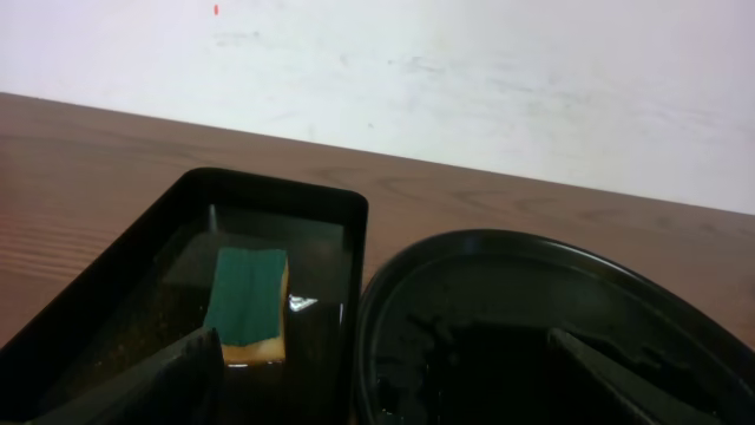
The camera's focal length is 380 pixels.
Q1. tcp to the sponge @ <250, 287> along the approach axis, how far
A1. Estimated 16.2 cm.

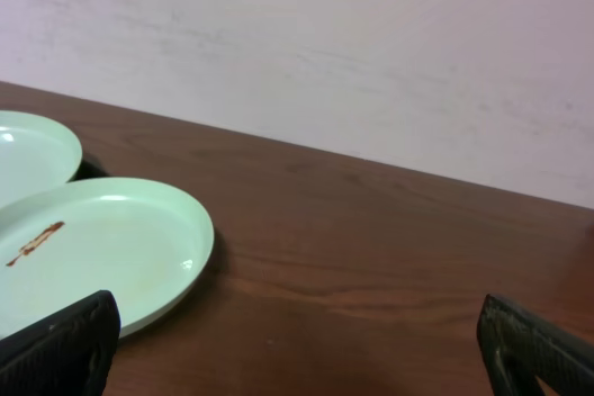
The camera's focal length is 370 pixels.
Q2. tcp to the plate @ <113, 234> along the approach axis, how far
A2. Estimated 19.7 cm.

